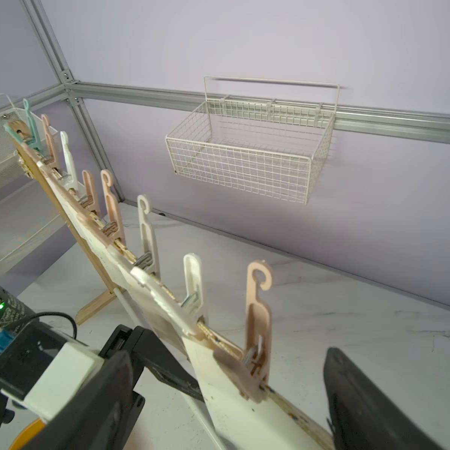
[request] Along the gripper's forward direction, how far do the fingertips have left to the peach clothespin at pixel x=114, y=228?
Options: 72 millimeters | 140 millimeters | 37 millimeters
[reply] 140 millimeters
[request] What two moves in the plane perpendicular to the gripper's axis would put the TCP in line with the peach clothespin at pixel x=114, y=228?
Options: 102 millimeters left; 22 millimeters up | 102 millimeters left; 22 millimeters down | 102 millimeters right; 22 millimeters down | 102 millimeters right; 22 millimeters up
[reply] 102 millimeters left; 22 millimeters down
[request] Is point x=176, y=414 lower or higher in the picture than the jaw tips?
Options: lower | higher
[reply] lower
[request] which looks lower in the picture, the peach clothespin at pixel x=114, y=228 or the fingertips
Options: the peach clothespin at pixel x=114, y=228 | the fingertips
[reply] the fingertips
